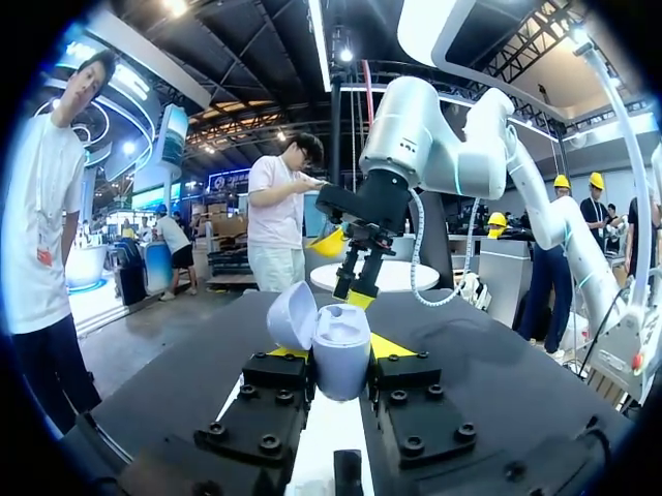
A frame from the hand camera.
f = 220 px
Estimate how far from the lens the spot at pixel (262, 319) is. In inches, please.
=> 18.1 inches.
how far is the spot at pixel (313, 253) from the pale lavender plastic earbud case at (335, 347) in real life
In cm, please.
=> 127.6 centimeters.
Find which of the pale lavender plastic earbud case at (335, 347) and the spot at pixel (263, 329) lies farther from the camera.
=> The spot at pixel (263, 329).
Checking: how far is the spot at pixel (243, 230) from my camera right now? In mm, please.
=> 2952 millimeters.
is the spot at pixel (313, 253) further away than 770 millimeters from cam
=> Yes.
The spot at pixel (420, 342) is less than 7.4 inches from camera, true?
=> No.
